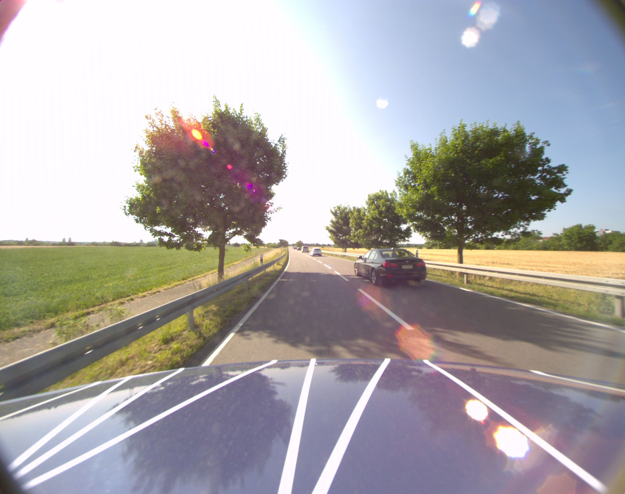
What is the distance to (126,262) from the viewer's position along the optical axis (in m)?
31.0

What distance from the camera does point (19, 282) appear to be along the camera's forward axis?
1642 centimetres

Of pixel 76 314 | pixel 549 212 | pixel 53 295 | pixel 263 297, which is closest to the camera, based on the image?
pixel 263 297

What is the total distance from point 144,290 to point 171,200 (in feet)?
28.1

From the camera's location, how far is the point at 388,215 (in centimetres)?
2432

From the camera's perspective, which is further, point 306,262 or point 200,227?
point 306,262

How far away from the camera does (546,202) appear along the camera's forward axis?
1050 centimetres

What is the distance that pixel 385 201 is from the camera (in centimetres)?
2504

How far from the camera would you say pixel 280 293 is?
26.9 feet

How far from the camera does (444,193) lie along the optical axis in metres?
10.6

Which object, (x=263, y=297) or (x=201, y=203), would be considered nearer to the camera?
(x=263, y=297)

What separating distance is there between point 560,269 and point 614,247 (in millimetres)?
88130

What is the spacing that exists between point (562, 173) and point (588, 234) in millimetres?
112264

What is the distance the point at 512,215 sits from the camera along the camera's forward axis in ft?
34.6

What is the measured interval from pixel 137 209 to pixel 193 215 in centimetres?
310

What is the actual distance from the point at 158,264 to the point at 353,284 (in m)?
28.5

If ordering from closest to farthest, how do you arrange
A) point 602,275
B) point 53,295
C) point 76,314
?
point 76,314
point 53,295
point 602,275

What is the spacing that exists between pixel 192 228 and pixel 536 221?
17543 mm

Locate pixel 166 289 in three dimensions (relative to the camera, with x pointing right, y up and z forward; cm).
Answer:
(-1030, -281, 1536)

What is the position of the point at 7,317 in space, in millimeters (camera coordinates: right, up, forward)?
(-12550, -2767, 8991)

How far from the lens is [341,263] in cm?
2150

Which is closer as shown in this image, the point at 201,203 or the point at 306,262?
the point at 201,203

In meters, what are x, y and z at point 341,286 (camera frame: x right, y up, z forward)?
(1.18, -1.56, 9.21)
